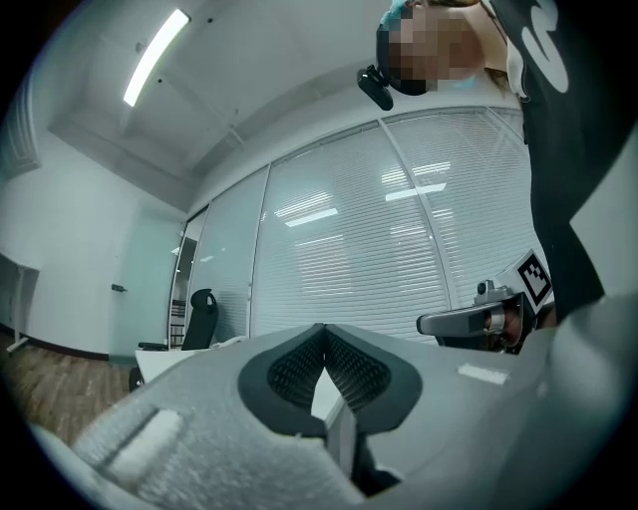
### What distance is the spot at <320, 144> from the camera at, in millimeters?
Roughly 1163 millimeters.

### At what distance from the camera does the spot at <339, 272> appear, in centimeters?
Roughly 75.3 centimeters.

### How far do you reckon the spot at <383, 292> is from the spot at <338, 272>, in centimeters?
Roughly 23.8 centimeters.

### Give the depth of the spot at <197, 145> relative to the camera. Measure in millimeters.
Roughly 1745 millimeters.

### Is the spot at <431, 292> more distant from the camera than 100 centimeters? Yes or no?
No.

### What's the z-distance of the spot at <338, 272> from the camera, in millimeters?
Roughly 755 millimeters.

